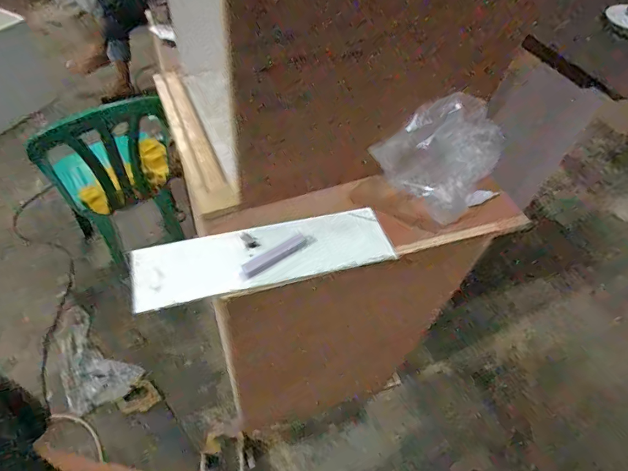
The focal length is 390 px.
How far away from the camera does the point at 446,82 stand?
2.223 ft

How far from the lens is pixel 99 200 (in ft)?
4.32

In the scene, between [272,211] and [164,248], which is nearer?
[164,248]

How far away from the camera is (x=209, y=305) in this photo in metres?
0.62

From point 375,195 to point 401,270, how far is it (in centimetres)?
16.8

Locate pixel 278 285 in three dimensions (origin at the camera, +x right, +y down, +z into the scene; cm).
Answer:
(-5.9, 8.1, 64.0)

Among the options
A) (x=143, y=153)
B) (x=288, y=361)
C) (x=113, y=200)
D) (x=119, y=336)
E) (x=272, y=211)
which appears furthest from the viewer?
(x=143, y=153)

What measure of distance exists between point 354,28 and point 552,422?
1.993 feet

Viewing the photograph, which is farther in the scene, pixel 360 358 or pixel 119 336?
pixel 360 358

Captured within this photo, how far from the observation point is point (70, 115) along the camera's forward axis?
1010mm

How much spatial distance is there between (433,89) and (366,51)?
0.466 ft

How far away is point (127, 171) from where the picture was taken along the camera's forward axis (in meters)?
1.27

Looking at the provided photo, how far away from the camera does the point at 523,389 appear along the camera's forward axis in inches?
23.65

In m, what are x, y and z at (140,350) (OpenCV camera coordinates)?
(-0.270, 0.180, 0.592)

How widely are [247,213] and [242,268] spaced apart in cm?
14.9

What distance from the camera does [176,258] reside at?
64.6 cm

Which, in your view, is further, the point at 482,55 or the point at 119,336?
the point at 482,55

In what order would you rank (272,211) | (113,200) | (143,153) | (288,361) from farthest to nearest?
(143,153)
(113,200)
(272,211)
(288,361)

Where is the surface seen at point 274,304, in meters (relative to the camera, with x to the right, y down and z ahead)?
(-0.065, 0.113, 0.643)

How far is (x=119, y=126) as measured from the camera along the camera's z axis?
1.10 meters

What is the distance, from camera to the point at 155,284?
2.023 ft

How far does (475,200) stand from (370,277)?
0.28m

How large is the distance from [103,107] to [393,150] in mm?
791
